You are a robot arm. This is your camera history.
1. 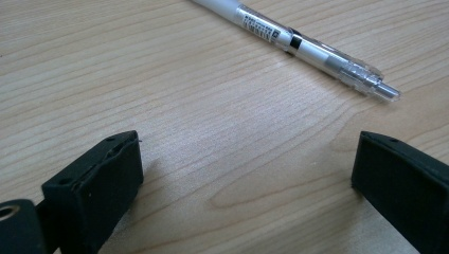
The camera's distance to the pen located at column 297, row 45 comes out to 12.2 cm.
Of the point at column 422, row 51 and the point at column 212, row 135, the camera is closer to the point at column 212, row 135.
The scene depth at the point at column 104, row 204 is 6.5 cm.
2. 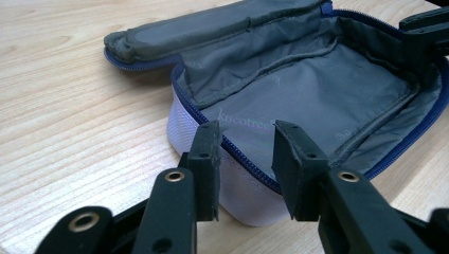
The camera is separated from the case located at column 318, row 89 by 18.9 cm.
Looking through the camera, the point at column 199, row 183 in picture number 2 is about 7.3 cm away.
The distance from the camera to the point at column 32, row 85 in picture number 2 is 17.3 cm.
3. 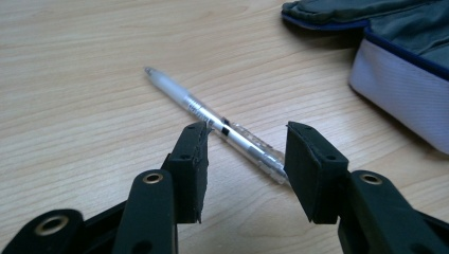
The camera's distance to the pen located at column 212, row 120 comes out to 15.1 cm.
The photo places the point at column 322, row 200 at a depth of 7.3 cm.
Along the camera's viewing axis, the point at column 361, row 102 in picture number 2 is 18.4 cm out.
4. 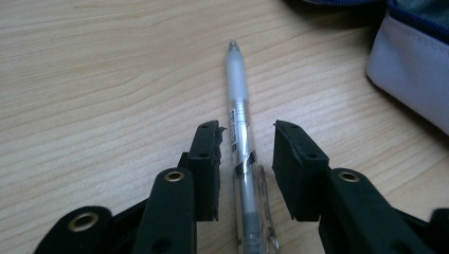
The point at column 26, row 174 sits 11.3 cm from the camera.
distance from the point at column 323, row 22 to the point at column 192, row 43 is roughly 10.3 cm
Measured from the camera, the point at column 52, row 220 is 10.2 cm away.
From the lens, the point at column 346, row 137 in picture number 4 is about 12.5 cm away.
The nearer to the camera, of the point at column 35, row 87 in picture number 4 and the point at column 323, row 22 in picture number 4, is the point at column 35, row 87 in picture number 4.
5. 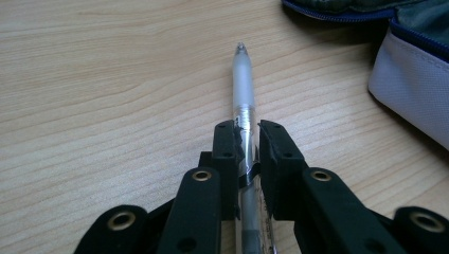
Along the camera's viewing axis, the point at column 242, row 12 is 19.6 cm out.
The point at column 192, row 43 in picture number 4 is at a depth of 16.3 cm.
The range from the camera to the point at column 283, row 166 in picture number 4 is 8.6 cm.
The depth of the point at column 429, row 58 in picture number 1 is 13.0 cm.
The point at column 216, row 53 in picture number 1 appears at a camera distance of 13.1 cm.
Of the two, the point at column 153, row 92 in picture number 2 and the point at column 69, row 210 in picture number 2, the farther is the point at column 153, row 92 in picture number 2.
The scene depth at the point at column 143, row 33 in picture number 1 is 13.9 cm.
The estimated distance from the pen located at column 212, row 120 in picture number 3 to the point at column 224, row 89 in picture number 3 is 4.1 cm.
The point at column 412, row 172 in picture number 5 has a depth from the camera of 11.8 cm.
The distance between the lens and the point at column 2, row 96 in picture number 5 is 13.6 cm.
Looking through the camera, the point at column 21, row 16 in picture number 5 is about 18.1 cm away.
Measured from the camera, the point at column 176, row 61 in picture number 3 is 20.3 cm away.
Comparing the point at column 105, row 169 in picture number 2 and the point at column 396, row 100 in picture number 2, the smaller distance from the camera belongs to the point at column 105, row 169 in picture number 2.
